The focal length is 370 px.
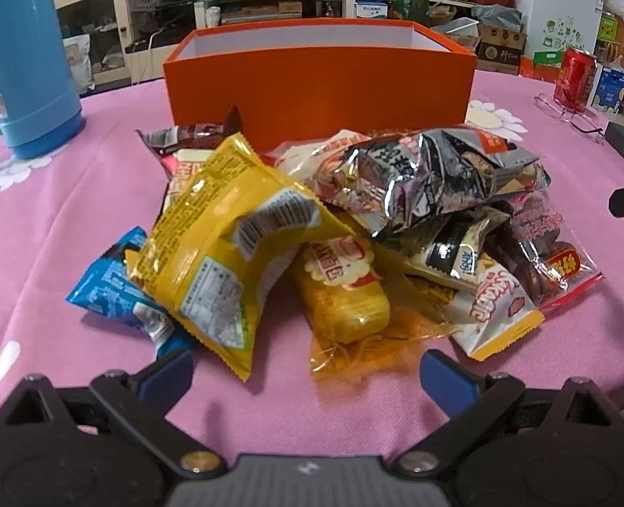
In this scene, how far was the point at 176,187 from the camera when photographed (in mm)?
223

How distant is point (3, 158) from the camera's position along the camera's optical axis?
1.319ft

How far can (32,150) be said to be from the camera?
1.235 ft

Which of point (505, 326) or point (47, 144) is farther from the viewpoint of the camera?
point (47, 144)

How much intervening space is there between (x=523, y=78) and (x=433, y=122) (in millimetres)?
426

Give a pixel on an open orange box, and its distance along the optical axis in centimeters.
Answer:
[319, 81], 29.5 centimeters

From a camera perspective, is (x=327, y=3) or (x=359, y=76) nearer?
(x=359, y=76)

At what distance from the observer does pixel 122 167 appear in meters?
0.34

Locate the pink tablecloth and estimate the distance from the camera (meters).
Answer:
(50, 241), 0.259 meters

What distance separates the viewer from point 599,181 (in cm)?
33.0

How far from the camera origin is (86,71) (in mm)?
1395

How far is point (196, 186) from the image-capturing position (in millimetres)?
181

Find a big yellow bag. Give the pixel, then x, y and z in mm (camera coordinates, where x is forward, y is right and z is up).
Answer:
(225, 251), at (155, -37, 1)

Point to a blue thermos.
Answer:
(15,46)

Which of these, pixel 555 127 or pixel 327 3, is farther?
pixel 327 3

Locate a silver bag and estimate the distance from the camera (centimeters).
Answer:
[429,176], 16.6 centimeters

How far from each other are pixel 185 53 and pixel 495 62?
5.724 feet

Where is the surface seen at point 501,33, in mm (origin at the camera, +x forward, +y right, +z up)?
(1400, 919, 1074)

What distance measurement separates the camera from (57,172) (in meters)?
0.34

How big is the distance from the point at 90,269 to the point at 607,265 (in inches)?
15.07

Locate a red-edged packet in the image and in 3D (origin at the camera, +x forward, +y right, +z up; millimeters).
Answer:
(544, 251), at (221, 161, 3)

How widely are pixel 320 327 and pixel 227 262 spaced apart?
56 mm

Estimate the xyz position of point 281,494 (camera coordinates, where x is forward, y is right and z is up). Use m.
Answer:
(0.051, -0.005, -0.039)
